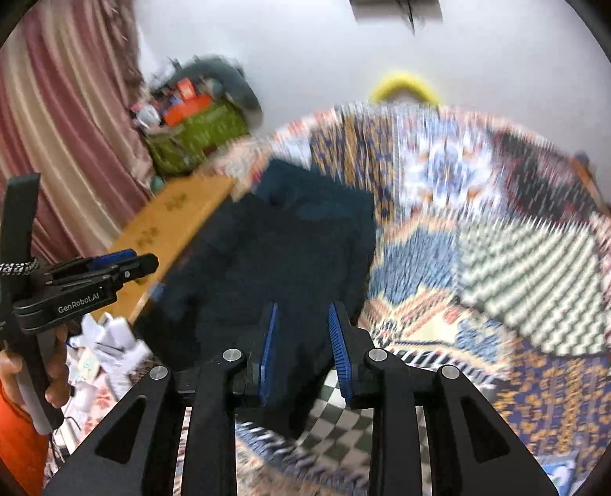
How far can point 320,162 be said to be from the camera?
1.624 feet

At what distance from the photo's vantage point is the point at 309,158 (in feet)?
1.638

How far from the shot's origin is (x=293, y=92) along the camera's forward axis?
121.8 centimetres

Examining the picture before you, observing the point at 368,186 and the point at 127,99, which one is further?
the point at 127,99

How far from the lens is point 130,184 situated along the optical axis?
122.6 centimetres

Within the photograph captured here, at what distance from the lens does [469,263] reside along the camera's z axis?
0.728ft

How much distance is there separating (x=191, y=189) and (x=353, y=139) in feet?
1.620

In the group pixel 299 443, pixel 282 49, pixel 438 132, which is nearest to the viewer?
pixel 299 443

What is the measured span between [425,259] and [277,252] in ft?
0.634

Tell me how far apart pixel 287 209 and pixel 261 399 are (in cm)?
33.1

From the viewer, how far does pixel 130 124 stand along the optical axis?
117.4 cm

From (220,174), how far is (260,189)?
370 millimetres

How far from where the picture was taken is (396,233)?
320mm

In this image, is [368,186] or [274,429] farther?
[368,186]

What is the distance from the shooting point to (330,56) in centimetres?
97.4

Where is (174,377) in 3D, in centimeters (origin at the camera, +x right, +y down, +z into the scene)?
(-4.6, 4.6, 6.8)

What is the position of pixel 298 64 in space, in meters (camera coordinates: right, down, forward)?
(-0.030, -1.018, 1.064)
